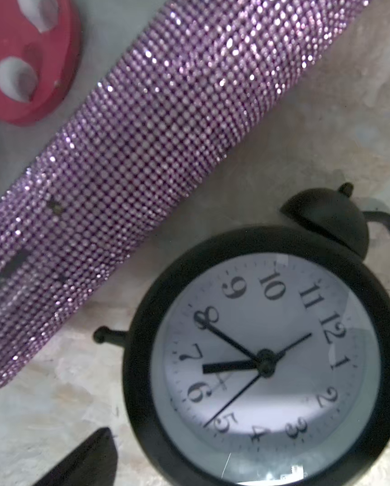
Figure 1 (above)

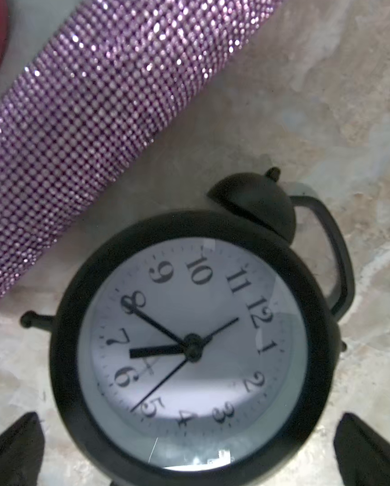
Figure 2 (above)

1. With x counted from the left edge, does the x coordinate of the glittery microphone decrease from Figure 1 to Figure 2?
yes
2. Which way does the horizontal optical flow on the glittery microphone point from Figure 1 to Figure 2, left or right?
left
